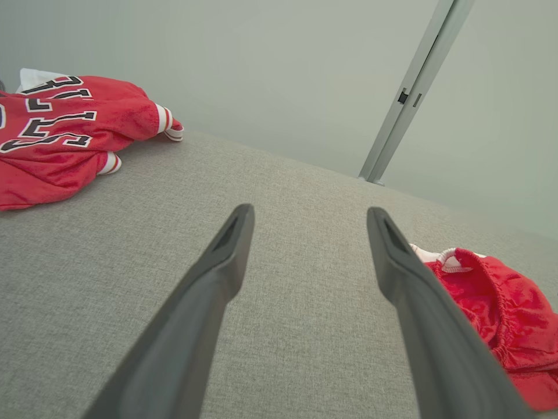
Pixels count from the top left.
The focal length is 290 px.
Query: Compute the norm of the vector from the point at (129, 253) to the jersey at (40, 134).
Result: roughly 142 mm
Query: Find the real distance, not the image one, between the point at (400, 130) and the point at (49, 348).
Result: roughly 726 mm
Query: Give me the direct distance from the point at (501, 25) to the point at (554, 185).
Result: roughly 466 mm
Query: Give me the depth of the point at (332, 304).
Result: roughly 237 mm
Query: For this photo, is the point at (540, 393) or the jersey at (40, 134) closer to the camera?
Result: the point at (540, 393)
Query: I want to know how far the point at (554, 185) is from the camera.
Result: roughly 694 mm
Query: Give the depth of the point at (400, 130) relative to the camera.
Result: roughly 680 mm
